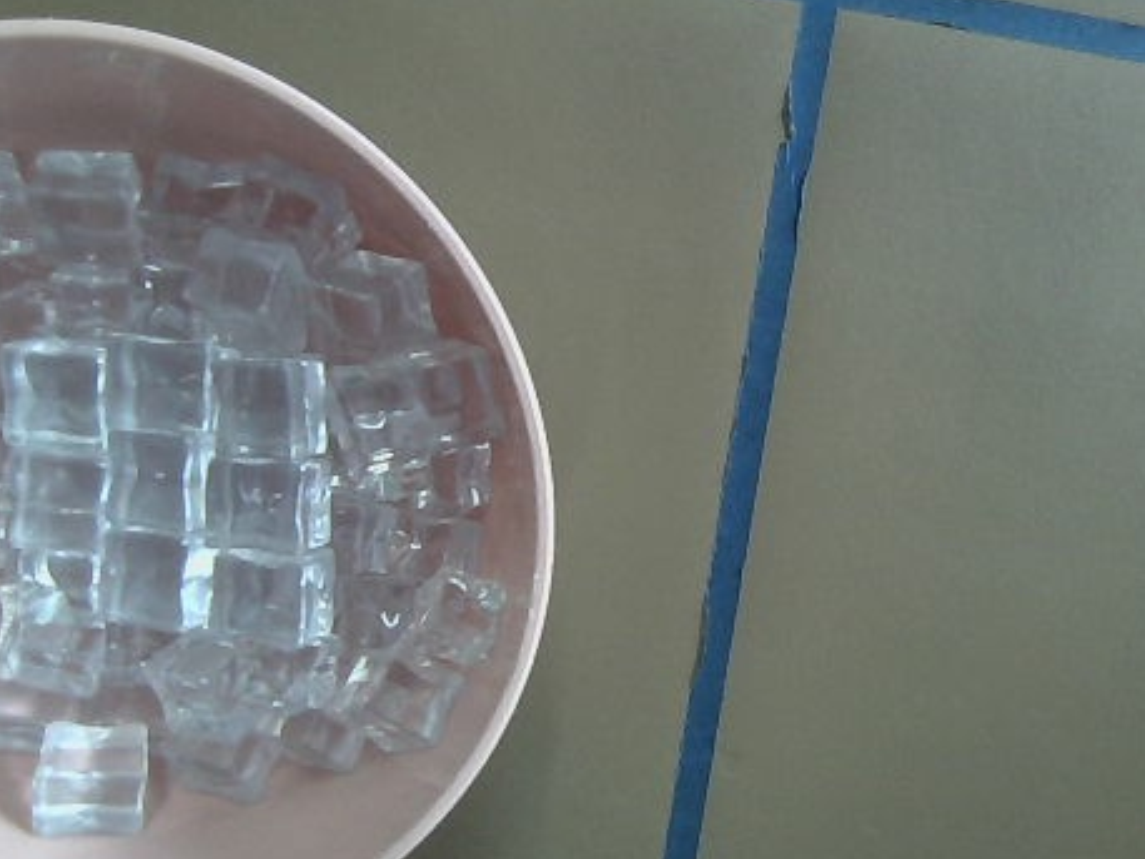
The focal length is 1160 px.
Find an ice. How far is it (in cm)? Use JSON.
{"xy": [91, 777], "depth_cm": 29.3}
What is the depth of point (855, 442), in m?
0.34
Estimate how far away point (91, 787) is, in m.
0.29
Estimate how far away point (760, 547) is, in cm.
34.5
